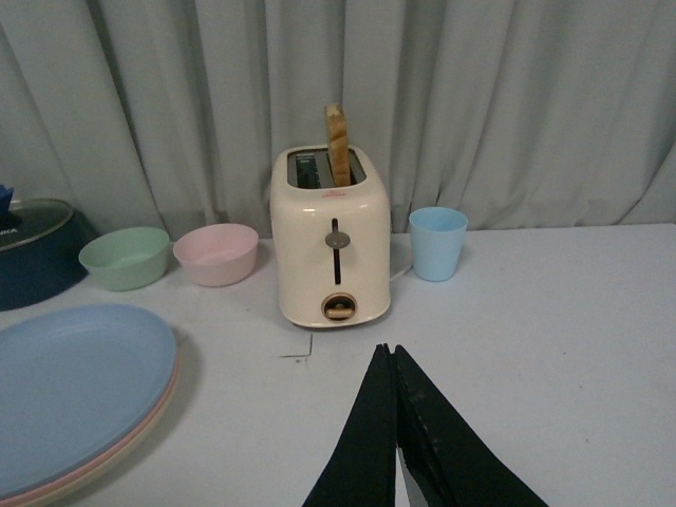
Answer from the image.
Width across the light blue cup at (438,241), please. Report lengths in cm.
6.7
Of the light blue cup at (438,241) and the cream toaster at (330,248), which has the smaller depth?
cream toaster
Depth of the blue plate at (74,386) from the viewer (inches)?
16.8
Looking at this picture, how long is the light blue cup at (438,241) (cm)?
10.4
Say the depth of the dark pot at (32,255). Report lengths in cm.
53.3
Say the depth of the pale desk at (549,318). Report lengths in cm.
51.2
